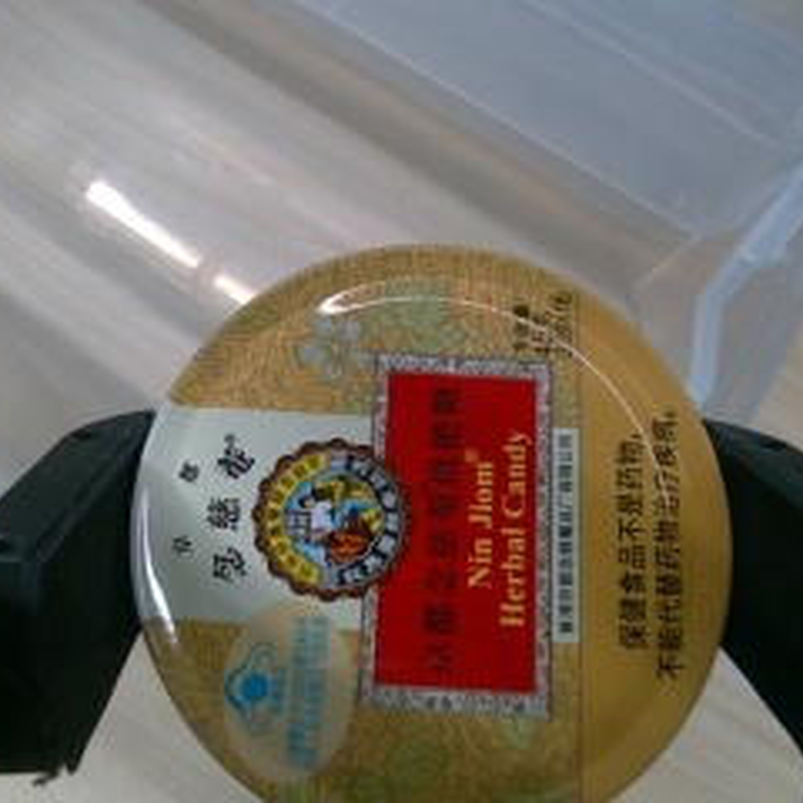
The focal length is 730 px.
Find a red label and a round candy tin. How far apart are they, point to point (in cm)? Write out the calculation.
Red label: pixel (456, 623), depth ≈ 7.7 cm
Round candy tin: pixel (429, 543), depth ≈ 7.8 cm
Gap in the image plane ≈ 0.9 cm
Depth gap = 7.8 - 7.7 = 0.1 cm
Distance = sqrt(gap in the image plane^2 + depth gap^2) = sqrt(0.9^2 + 0.1^2) = 0.9 cm
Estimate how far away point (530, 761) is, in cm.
7.5
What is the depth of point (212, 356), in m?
0.082
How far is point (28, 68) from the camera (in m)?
0.285
